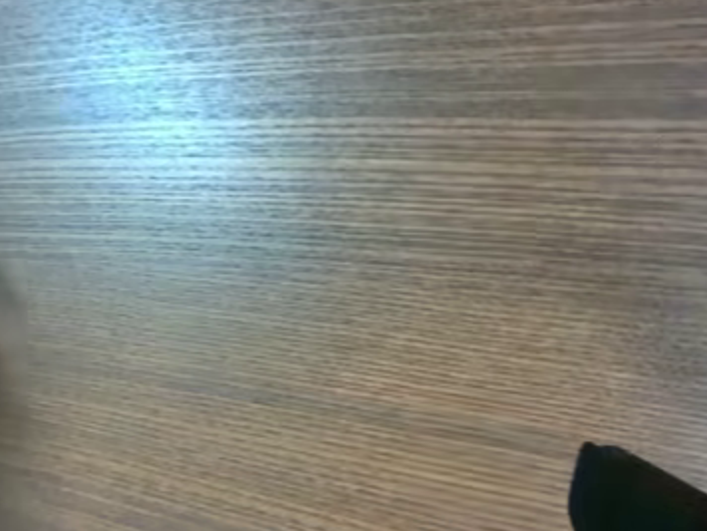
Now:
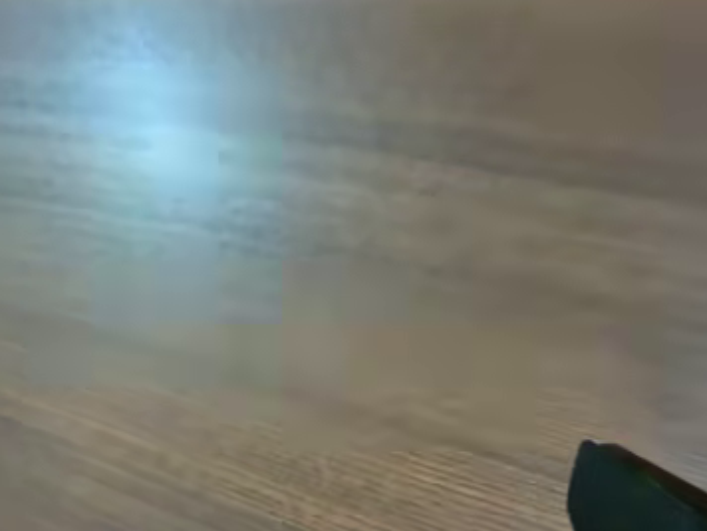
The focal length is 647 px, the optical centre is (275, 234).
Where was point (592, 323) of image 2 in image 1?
[584, 280]
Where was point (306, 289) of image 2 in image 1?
[263, 285]
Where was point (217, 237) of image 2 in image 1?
[160, 242]
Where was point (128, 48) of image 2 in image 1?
[31, 49]
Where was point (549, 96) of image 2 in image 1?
[495, 23]
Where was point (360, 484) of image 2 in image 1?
[356, 488]
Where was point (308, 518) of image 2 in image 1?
[309, 529]
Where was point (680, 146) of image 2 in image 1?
[658, 57]
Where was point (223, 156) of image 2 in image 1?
[150, 151]
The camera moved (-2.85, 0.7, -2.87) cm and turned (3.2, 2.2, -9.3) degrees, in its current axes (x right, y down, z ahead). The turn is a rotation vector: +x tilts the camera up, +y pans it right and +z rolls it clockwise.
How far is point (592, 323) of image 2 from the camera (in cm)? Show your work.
In image 1: (584, 280)
Lens distortion: small
With the camera's turn undone = (584, 280) rotated by (-3.2, -2.2, 9.3) degrees = (542, 362)
Shift in x = 542 - 592 = -50 px
Pixels from centre = 542 - 275 = 267 px
Depth = (focal length × move right - pixels from centre × move ahead) / shift = (647 × (-2.85) - 267 × (-2.87)) / (-50) = (-1843.95 - (-766.29)) / (-50) = -1077.66 / (-50) = 21.6 cm
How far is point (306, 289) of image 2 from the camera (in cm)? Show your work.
In image 1: (263, 285)
Lens distortion: small
With the camera's turn undone = (263, 285) rotated by (-3.2, -2.2, 9.3) degrees = (227, 317)
Shift in x = 227 - 306 = -79 px
Pixels from centre = 227 - 275 = -48 px
Depth = (focal length × move right - pixels from centre × move ahead) / shift = (647 × (-2.85) - (-48) × (-2.87)) / (-79) = (-1843.95 - 137.76) / (-79) = -1981.71 / (-79) = 25.1 cm
